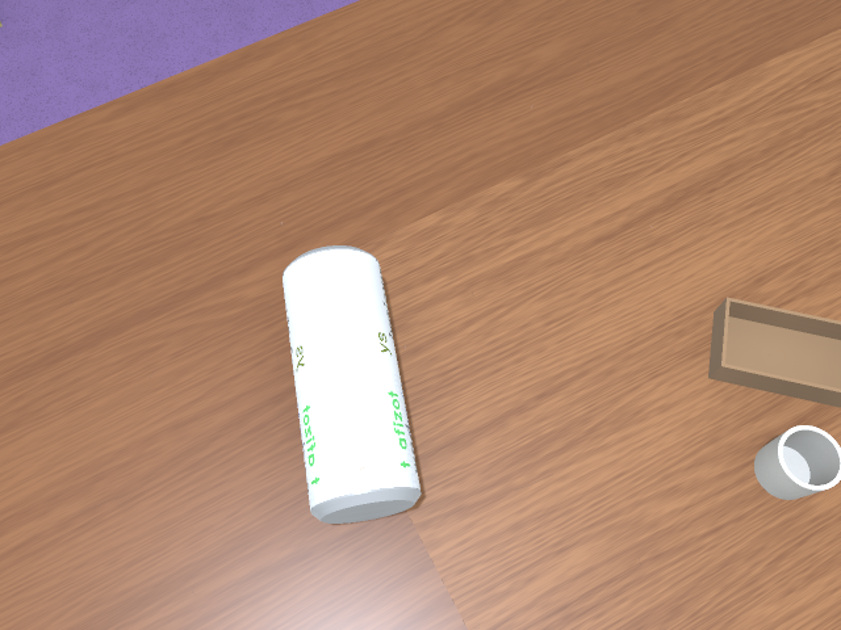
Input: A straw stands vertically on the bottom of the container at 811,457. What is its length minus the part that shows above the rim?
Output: about 2.8 cm
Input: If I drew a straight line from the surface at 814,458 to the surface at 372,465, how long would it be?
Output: about 22.9 cm
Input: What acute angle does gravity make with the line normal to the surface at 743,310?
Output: about 88°
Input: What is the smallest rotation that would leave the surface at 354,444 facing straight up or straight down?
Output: about 2°
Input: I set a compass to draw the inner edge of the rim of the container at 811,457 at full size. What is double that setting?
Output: about 2.7 cm
